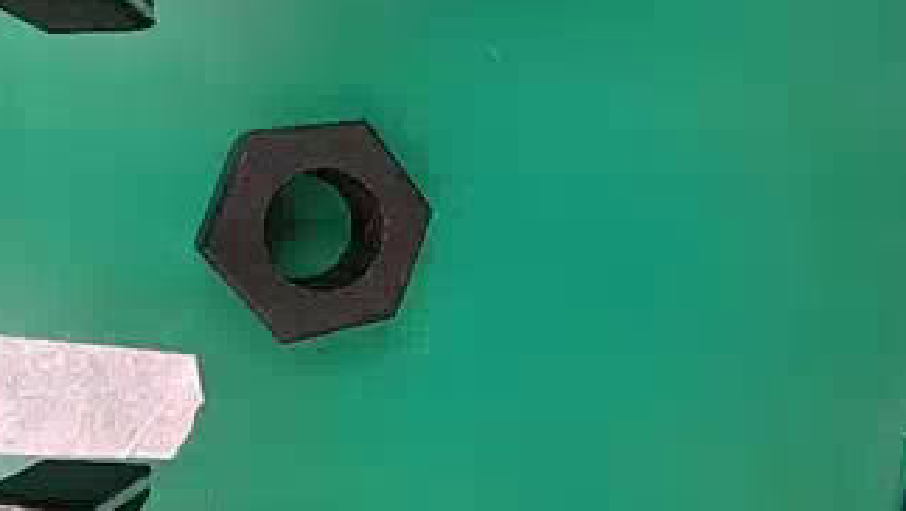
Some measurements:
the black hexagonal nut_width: 98 mm
